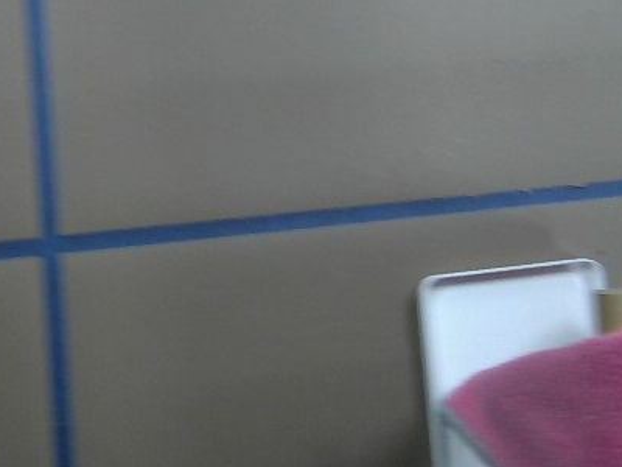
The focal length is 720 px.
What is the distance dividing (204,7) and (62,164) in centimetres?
11.6

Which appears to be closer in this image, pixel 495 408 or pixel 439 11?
pixel 495 408

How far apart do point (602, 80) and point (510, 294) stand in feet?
0.46

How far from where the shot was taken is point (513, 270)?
0.42 meters

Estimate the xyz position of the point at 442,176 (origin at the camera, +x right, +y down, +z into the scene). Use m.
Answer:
(0.075, -0.033, 0.417)

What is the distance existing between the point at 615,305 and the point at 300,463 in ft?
0.63

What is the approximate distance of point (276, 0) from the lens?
15.85 inches

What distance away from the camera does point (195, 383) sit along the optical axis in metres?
0.39

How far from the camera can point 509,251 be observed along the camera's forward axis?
1.387 feet

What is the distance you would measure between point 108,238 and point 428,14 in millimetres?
222

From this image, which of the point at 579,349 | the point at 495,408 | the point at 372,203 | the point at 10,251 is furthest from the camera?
the point at 372,203

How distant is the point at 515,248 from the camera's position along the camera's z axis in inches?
16.67

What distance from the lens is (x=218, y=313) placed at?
39.3 centimetres

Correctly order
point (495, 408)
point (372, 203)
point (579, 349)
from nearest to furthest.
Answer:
point (579, 349)
point (495, 408)
point (372, 203)

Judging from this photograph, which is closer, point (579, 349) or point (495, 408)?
point (579, 349)

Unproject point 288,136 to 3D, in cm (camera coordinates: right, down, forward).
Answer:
(-1.3, -5.4, 40.2)

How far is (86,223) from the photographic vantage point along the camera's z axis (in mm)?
382

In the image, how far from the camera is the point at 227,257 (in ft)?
1.29

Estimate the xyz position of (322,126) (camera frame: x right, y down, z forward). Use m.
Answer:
(0.007, -0.060, 0.405)

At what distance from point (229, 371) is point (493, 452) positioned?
14.1cm

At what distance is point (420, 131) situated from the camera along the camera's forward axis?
415 millimetres

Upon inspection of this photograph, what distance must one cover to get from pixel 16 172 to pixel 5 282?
5.8 cm

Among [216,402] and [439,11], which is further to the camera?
[439,11]
